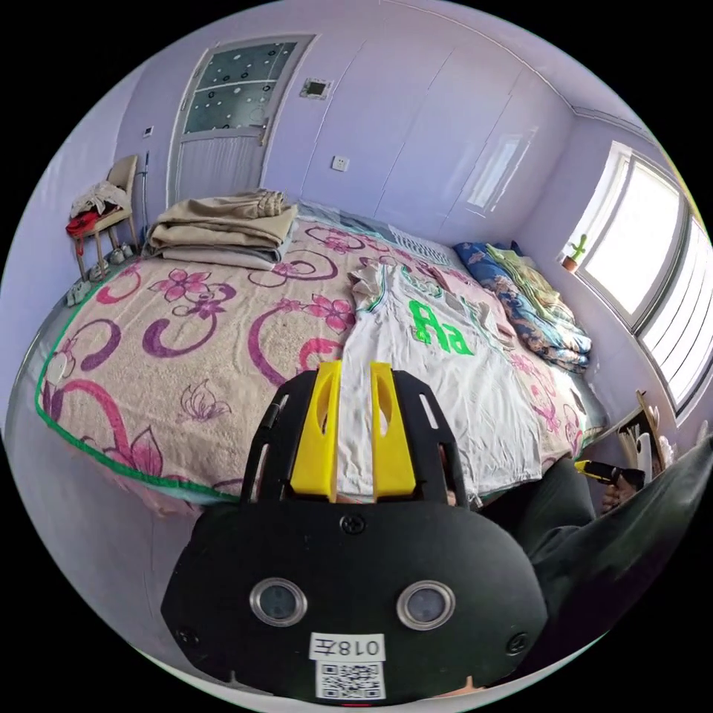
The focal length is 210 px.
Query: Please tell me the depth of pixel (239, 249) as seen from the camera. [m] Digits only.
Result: 0.476
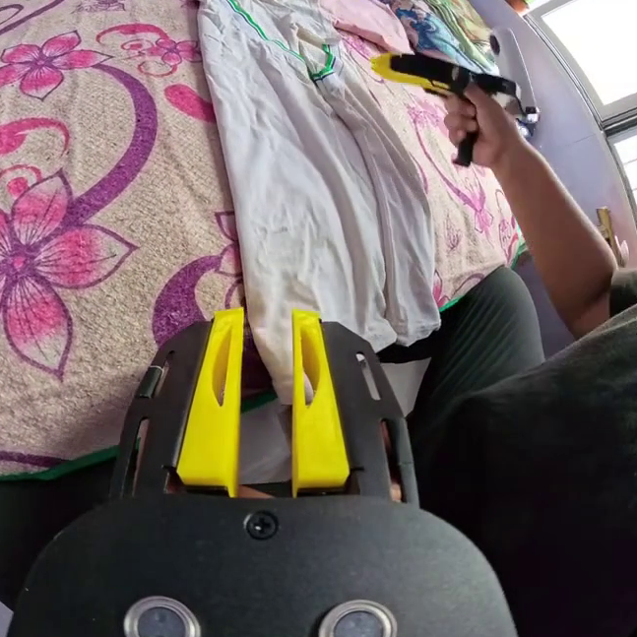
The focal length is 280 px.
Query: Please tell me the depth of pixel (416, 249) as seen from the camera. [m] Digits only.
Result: 0.378
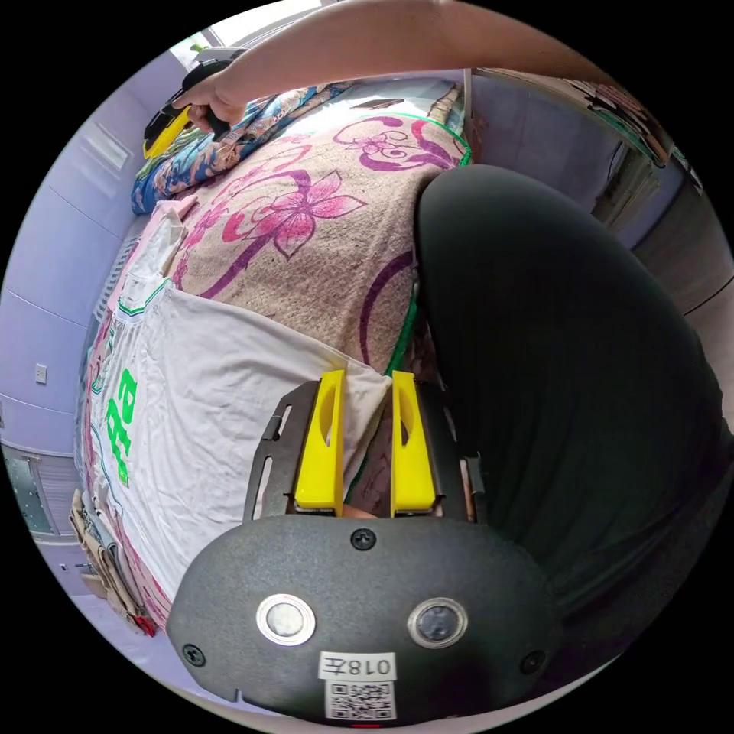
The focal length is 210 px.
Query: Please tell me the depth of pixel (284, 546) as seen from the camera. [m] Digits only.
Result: 0.042
